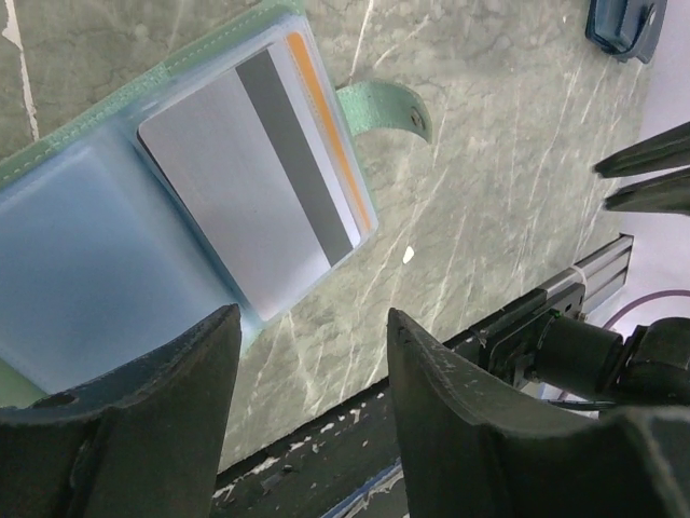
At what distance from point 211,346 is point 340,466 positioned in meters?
0.181

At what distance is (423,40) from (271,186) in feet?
0.405

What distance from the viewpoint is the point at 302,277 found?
0.184m

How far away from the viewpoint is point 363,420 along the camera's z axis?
0.885 feet

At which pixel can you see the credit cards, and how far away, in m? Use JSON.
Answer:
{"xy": [244, 194], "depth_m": 0.157}

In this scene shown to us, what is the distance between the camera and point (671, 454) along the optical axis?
3.2 cm

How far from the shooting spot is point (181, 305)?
15.7cm

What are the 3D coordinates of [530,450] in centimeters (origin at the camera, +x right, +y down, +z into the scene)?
(1.8, 1.9, 4.5)

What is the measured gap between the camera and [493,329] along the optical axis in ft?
1.202

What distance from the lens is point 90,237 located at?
0.427 ft

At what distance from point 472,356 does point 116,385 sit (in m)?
0.309

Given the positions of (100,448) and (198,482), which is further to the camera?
(198,482)

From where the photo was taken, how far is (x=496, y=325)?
37.0 centimetres

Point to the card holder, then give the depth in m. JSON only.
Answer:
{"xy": [92, 248], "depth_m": 0.132}

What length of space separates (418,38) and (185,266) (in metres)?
0.158

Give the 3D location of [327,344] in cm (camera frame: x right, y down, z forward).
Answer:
(-0.9, 4.3, 23.2)

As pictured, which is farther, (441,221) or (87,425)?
(441,221)

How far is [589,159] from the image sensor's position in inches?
17.14

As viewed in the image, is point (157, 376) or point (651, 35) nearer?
point (157, 376)
